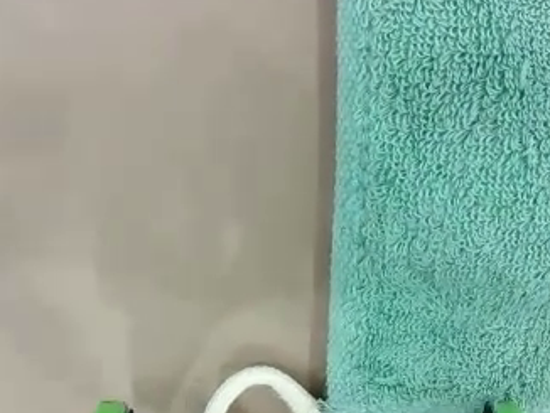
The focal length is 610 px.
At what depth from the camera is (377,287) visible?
134 millimetres

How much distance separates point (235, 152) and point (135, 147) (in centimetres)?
2.2

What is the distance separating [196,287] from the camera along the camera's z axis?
0.453 feet

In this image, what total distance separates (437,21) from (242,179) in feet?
0.169

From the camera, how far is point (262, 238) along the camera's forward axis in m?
0.133

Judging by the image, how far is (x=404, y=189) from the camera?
12.6cm

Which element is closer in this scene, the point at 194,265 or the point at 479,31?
the point at 479,31

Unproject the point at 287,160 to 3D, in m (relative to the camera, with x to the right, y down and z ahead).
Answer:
(0.003, -0.009, 0.127)

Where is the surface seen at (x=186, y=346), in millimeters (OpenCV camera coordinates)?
(-21, 33, 143)

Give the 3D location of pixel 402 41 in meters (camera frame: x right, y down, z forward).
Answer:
(0.025, -0.033, 0.116)

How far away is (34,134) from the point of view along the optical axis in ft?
0.426

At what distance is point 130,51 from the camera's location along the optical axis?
0.122m

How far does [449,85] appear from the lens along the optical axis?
0.118 m

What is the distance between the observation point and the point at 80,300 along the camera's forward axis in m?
0.142

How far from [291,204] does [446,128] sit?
0.118 ft

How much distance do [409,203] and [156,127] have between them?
5.5cm

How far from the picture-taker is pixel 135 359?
14.6cm

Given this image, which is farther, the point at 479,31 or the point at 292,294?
the point at 292,294

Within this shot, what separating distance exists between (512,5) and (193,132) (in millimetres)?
70

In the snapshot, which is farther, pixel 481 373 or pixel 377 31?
pixel 481 373

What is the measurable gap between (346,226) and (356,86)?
0.030 meters
